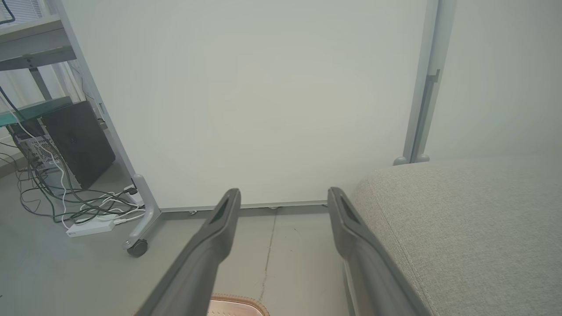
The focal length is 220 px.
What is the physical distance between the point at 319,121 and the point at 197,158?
442mm

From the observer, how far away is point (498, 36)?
54.3 cm

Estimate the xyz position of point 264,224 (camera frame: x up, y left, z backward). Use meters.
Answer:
(-0.197, 0.069, -0.867)

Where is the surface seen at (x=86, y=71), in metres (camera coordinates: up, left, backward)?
(0.320, 0.593, -0.631)

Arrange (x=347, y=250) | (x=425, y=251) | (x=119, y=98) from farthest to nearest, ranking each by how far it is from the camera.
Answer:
(x=119, y=98)
(x=425, y=251)
(x=347, y=250)

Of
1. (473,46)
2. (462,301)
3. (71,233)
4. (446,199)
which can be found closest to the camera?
(462,301)

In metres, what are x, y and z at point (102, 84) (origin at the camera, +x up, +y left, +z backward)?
(0.288, 0.558, -0.652)

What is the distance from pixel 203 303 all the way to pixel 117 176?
1.770 metres

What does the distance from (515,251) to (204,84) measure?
739 millimetres

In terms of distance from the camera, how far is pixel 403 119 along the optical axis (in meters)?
0.673

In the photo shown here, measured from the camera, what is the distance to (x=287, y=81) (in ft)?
2.074

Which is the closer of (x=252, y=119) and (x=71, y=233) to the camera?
(x=252, y=119)

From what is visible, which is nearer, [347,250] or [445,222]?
[347,250]

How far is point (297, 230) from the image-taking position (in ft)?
2.696

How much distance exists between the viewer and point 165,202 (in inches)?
34.66

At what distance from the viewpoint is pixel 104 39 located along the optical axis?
1.934ft

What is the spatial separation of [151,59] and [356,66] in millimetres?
589

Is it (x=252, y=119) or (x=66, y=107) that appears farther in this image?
(x=66, y=107)

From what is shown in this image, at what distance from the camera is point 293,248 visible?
75.0 cm

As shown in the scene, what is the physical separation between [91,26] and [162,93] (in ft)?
0.817

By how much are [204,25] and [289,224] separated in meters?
0.705

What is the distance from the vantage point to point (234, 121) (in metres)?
0.698

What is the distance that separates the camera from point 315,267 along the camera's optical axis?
2.214 ft
